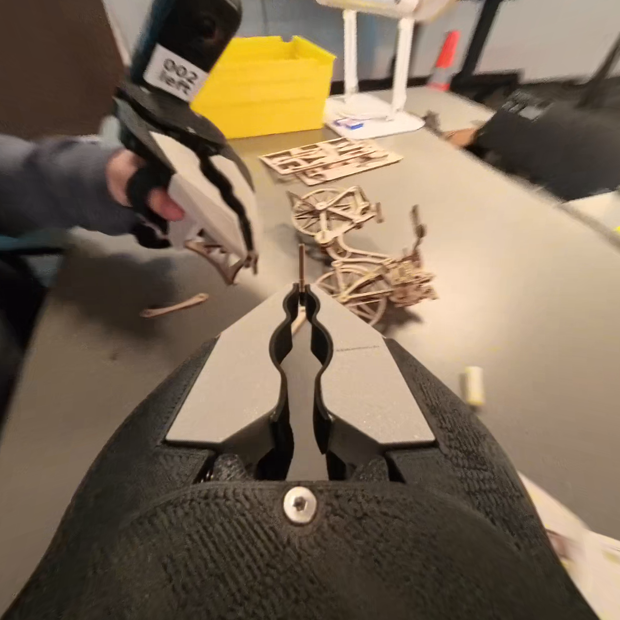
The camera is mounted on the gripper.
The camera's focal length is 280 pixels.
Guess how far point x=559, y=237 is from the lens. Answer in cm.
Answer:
32.5 cm
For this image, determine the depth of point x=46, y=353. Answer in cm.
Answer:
21.9 cm
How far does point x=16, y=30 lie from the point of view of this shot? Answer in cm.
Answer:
166.4 cm
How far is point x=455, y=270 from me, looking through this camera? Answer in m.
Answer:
0.288 m
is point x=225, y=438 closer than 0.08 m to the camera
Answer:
Yes
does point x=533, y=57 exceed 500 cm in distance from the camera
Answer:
No
